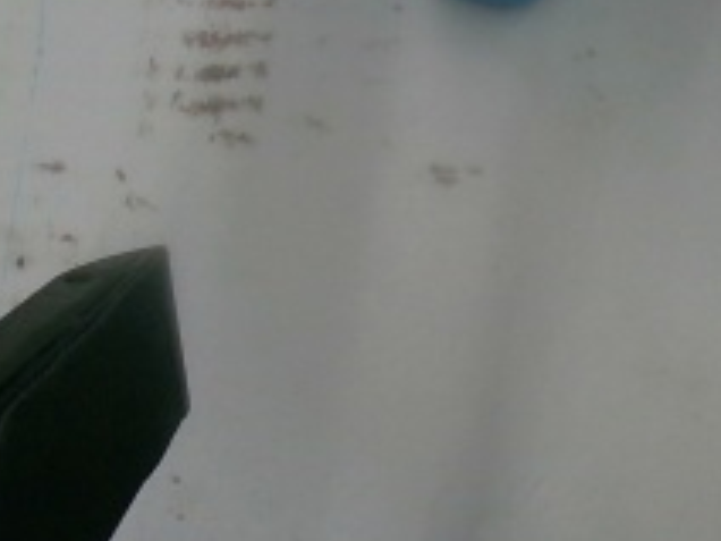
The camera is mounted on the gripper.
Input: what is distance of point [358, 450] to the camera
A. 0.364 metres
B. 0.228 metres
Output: B. 0.228 metres
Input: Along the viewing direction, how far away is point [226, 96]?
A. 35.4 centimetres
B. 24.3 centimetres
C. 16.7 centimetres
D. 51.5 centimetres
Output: B. 24.3 centimetres
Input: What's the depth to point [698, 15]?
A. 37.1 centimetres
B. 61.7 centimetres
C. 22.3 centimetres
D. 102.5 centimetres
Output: C. 22.3 centimetres
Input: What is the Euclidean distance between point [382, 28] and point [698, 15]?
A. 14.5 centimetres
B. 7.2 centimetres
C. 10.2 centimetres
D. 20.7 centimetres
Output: C. 10.2 centimetres
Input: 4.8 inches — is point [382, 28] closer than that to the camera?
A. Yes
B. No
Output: B. No
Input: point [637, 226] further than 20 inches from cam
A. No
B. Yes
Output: A. No
